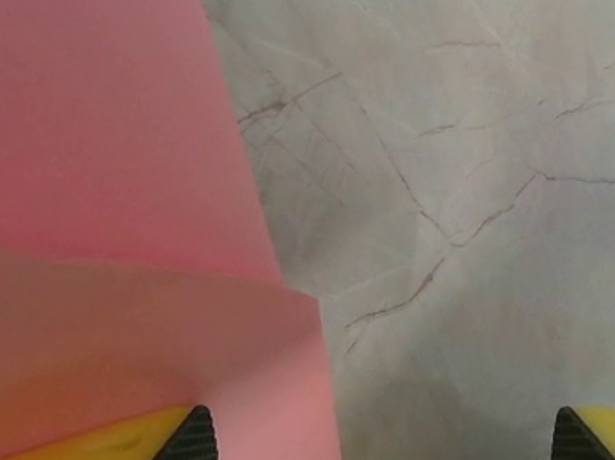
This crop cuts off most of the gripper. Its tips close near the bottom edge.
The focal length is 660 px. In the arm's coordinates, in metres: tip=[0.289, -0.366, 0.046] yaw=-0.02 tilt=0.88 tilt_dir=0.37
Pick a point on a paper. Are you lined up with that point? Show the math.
Paper: at (32, 123)
Spot straight below the gripper: (261, 385)
Error right in the picture ≈ -0.033 m
Error up in the picture ≈ 0.045 m
Picture right, in the arm's axes = (cos(yaw), sin(yaw)) = (cos(-0.02), sin(-0.02)) = (1.000, -0.020)
Picture up, in the arm's axes = (-sin(yaw), cos(yaw)) = (0.020, 1.000)
Move = error right * picture right + error up * picture up = -0.033 * (1.000, -0.020) + 0.045 * (0.020, 1.000) = (-0.032, 0.046) m
Goal = tip + move = (0.289, -0.366) + (-0.032, 0.046) = (0.257, -0.320) m
Distance to move = sqrt((-0.032)^2 + 0.046^2) = 0.056 m
Lined up (within 0.02 m)? 0.056 >= 0.02, so no
